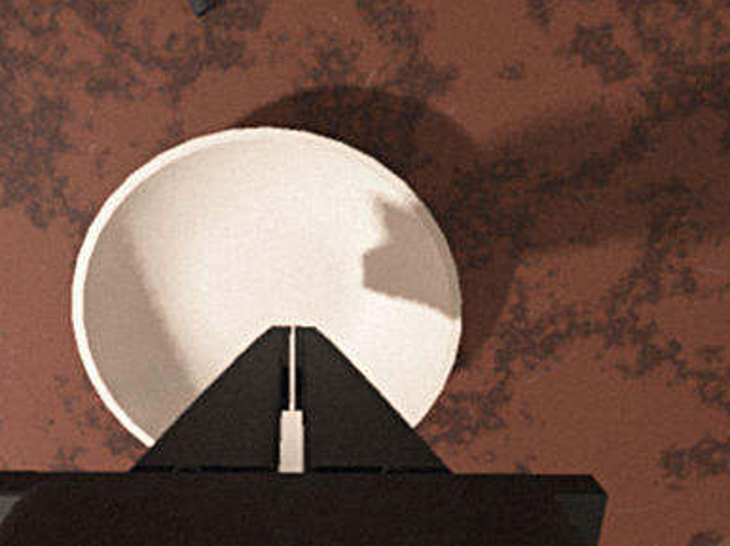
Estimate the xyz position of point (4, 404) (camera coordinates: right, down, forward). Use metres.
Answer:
(-0.150, 0.055, 0.193)

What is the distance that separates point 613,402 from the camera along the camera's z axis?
224mm

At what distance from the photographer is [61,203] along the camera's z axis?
16.9cm

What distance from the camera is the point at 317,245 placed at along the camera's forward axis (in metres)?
0.18

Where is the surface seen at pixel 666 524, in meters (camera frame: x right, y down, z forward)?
(0.129, 0.109, 0.249)

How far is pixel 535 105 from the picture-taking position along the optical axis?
17.8cm

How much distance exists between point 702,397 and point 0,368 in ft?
0.93

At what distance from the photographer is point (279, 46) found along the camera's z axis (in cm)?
16.1

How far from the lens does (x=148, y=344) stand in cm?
17.7

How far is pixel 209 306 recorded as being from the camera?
185 mm

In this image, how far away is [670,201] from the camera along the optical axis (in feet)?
0.64

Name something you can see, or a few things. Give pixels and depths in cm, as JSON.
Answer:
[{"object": "bowl", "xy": [256, 266], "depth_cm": 18.2}]
